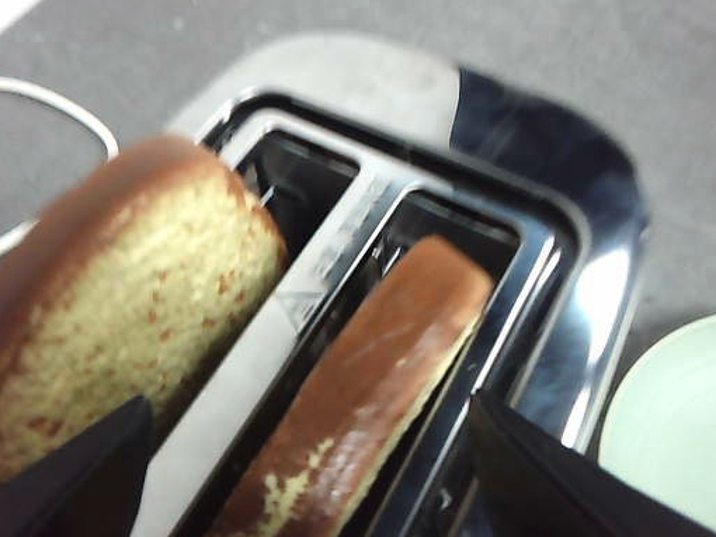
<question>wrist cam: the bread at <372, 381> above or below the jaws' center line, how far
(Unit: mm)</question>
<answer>8 mm up</answer>
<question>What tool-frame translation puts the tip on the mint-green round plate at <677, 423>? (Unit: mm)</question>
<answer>186 mm to the right / 125 mm down / 173 mm forward</answer>
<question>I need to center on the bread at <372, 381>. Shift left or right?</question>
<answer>right</answer>
